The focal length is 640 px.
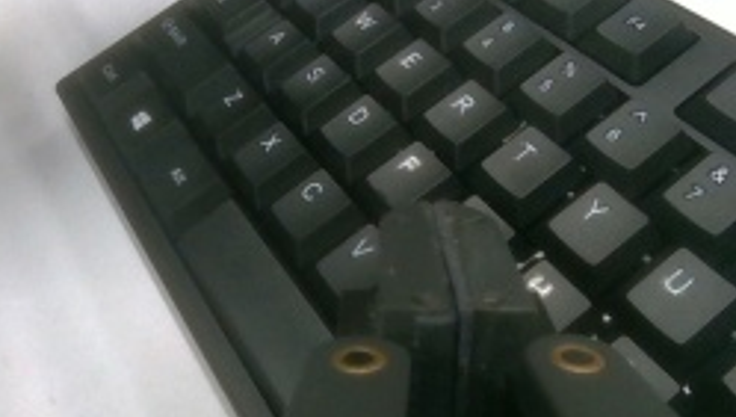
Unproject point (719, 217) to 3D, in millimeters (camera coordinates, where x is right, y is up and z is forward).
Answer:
(62, -2, 111)

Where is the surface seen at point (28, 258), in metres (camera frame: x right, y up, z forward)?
(-0.090, -0.013, 0.171)

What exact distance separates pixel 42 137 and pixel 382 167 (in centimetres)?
11.9

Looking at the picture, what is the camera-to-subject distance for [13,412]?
0.148m

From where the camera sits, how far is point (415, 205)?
10.7 cm

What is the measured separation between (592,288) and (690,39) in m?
0.062

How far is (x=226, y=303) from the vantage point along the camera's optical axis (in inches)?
5.12

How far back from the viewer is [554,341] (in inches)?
2.79

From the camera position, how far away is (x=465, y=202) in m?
0.125

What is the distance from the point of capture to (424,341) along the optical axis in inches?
2.98

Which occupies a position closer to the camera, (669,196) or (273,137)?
(669,196)

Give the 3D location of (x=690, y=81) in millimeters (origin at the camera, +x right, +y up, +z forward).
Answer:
(67, 26, 131)

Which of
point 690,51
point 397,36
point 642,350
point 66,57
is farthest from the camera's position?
point 66,57

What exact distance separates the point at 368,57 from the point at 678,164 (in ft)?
0.241

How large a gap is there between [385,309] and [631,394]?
0.028 meters

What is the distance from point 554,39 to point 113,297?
12.1 centimetres

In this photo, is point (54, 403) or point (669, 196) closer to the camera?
point (669, 196)

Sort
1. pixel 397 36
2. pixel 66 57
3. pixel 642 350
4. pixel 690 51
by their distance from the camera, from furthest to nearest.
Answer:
pixel 66 57
pixel 397 36
pixel 690 51
pixel 642 350

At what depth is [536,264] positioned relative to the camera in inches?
4.58

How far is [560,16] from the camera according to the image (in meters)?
0.146

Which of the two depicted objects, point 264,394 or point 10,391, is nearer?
point 264,394

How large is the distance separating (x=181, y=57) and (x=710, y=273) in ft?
0.442

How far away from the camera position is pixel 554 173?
12.4cm
